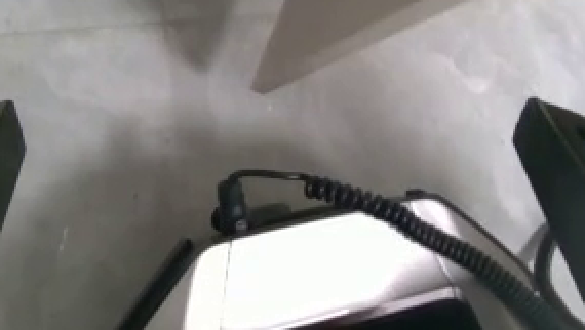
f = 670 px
1. Distance of the spot at pixel column 487, row 107 from the lens in cm? A rough figure will do. Answer in a sentence.
The spot at pixel column 487, row 107 sits 97 centimeters from the camera.
2. what is distance of the spot at pixel column 237, row 224 to the camera
Use cm. A rough figure will do. Answer in a sentence.
The spot at pixel column 237, row 224 is at a depth of 59 centimeters.
3. depth of the spot at pixel column 427, row 44
Use cm. A rough figure will do. Answer in a sentence.
The depth of the spot at pixel column 427, row 44 is 92 centimeters.
4. Nearer to camera: the spot at pixel column 249, row 306, or the spot at pixel column 163, row 64? Answer in a sentence.
Checking the spot at pixel column 249, row 306 against the spot at pixel column 163, row 64, the one with less depth is the spot at pixel column 249, row 306.
5. Report the depth value at the spot at pixel column 520, row 64. Use cm. A rough figure will do. Answer in a sentence.
From the lens, the spot at pixel column 520, row 64 is about 98 centimeters away.
